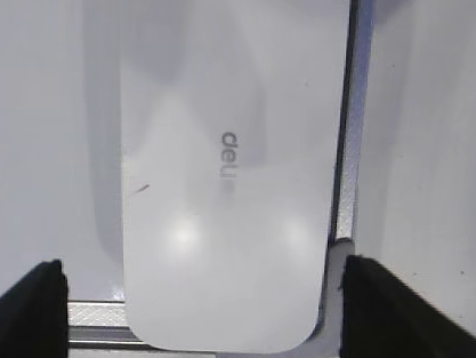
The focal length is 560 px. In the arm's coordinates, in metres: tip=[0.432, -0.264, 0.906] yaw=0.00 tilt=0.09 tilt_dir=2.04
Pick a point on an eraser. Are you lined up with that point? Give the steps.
Eraser: pixel (232, 135)
Where the gripper would land: (204, 209)
Gap right in the picture ≈ 0.008 m
Gap up in the picture ≈ 0.022 m
Picture right, in the arm's axes = (cos(yaw), sin(yaw)) = (cos(0.00), sin(0.00)) = (1.000, 0.000)
Picture up, in the arm's axes = (-sin(yaw), cos(yaw)) = (0.000, 1.000)
Move = gap right * picture right + gap up * picture up = 0.008 * (1.000, 0.000) + 0.022 * (0.000, 1.000) = (0.008, 0.022) m
Goal = tip + move = (0.432, -0.264) + (0.008, 0.022) = (0.440, -0.242) m
Distance to move = sqrt(0.008^2 + 0.022^2) = 0.023 m
Lined up (within 0.02 m)? 0.023 >= 0.02, so no
